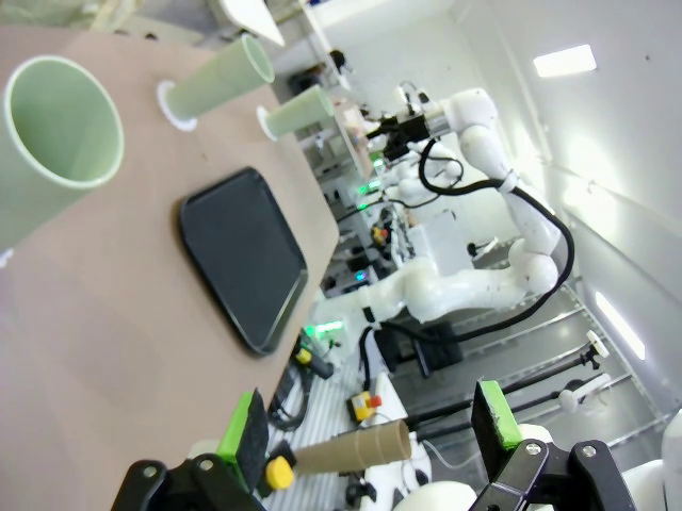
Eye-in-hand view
- camera-nearest of the spot at (319,339) and the spot at (422,69): spot at (319,339)
- distance from the spot at (422,69) to the spot at (584,227) (meters): 2.80
- measured depth of the spot at (584,227) (meters): 2.96
